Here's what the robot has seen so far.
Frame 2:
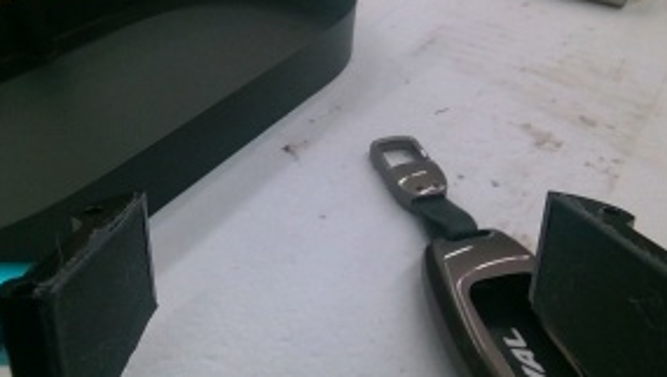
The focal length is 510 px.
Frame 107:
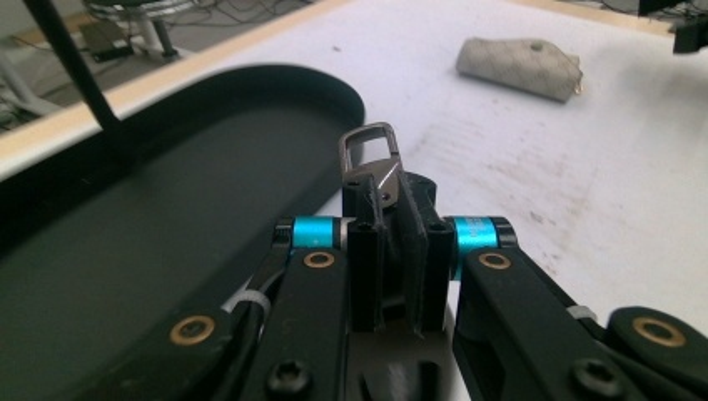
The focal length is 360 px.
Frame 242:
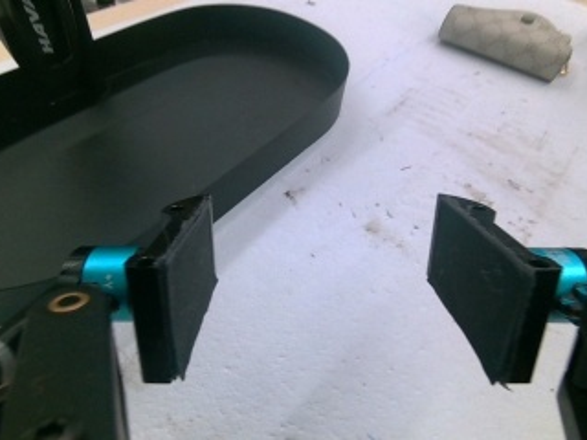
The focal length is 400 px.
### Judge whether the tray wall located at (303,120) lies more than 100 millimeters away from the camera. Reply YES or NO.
YES

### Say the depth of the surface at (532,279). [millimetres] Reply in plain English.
The depth is 72 millimeters.

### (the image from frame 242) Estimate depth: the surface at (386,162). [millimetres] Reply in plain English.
Close to 261 millimeters.

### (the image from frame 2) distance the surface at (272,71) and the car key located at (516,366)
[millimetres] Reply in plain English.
150 millimeters or so.

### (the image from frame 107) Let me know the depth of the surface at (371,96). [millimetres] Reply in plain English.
337 millimeters or so.

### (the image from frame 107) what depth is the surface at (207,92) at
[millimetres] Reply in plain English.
Roughly 304 millimeters.

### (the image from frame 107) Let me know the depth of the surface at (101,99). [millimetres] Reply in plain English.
The surface at (101,99) sits about 228 millimeters away.

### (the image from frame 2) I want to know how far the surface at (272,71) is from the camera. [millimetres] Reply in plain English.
That's 221 millimeters.

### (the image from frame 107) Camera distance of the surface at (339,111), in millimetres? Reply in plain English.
That's 308 millimeters.

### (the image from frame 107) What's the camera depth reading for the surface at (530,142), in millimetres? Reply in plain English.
Looks like 289 millimeters.

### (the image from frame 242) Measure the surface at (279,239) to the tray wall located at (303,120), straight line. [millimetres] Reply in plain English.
Around 74 millimeters.

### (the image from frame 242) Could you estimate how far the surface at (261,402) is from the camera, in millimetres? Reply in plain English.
The camera is 160 millimeters from the surface at (261,402).

